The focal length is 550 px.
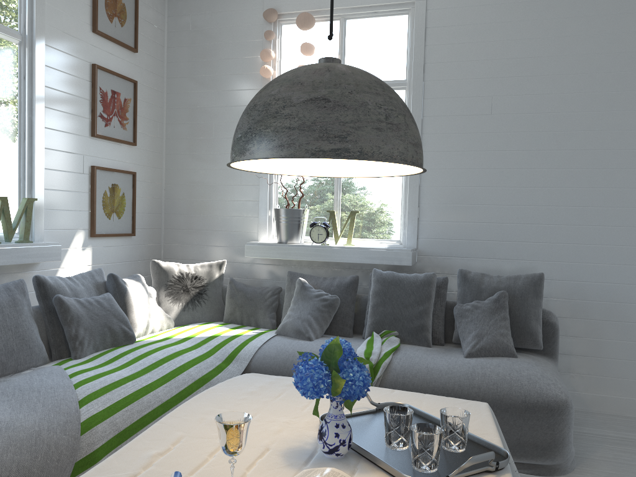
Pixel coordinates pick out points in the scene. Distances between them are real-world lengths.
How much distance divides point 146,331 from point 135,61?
8.11 feet

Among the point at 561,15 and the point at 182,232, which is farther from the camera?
the point at 182,232

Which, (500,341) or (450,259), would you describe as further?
(450,259)

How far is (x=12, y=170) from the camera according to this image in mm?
3816

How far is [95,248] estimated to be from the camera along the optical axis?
179 inches

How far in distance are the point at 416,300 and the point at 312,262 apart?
1228 mm

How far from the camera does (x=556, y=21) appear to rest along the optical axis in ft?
14.3

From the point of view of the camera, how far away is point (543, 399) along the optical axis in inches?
127

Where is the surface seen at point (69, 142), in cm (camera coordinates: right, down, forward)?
(-191, -81, 423)

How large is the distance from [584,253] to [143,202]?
3.86 meters

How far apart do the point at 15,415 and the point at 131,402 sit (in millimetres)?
561

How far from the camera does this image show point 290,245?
4.79 metres

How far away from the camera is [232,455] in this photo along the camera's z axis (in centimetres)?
141

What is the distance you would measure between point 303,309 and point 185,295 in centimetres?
108

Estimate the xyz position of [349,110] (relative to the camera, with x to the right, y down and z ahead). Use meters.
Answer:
(0.08, -0.35, 1.41)

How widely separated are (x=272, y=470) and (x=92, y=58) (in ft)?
13.0

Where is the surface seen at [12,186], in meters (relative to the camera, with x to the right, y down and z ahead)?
(-2.12, -0.43, 3.83)

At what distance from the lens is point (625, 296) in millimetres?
4279

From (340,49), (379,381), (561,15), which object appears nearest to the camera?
(379,381)

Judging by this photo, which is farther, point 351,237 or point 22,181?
point 351,237

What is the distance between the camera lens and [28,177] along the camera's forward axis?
3897 millimetres

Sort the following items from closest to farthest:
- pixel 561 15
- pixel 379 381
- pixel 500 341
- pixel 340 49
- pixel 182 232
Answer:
1. pixel 379 381
2. pixel 500 341
3. pixel 561 15
4. pixel 340 49
5. pixel 182 232

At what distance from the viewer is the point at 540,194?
443 centimetres
